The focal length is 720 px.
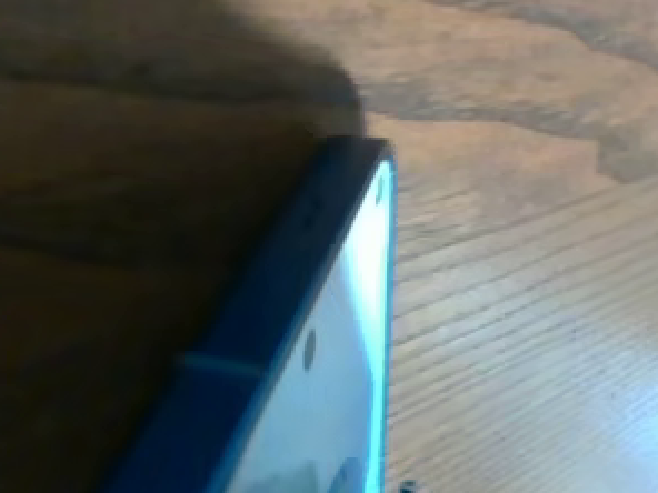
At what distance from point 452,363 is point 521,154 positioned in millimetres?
39

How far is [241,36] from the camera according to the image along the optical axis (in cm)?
7.4

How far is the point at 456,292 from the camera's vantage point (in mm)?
123

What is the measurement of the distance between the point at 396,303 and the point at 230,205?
0.040 meters

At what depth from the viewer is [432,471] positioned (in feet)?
0.472

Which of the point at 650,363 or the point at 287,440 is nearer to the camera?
the point at 287,440

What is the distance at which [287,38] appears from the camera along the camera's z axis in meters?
0.079

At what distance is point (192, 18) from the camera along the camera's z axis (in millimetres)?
70

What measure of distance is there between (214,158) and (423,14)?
0.110 feet

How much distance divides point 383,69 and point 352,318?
0.101ft

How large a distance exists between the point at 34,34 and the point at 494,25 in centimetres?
6.4

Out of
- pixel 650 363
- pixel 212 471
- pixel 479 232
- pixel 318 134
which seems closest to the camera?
pixel 212 471

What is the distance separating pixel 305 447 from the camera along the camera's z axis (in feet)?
0.256

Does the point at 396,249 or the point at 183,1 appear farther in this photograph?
the point at 396,249

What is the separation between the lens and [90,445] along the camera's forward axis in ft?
0.264

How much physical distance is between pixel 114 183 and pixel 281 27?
0.079ft

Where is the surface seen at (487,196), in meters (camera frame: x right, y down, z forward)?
(0.025, -0.008, 0.117)

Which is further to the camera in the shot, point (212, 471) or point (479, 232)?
point (479, 232)

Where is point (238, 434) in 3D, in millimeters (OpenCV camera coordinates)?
(-8, 17, 66)

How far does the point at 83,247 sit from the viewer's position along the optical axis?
71 mm

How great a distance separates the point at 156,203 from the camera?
0.075 metres

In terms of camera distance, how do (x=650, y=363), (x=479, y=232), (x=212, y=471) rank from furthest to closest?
(x=650, y=363) → (x=479, y=232) → (x=212, y=471)

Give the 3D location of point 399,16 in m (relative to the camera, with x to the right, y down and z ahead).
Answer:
(0.008, -0.027, 0.089)
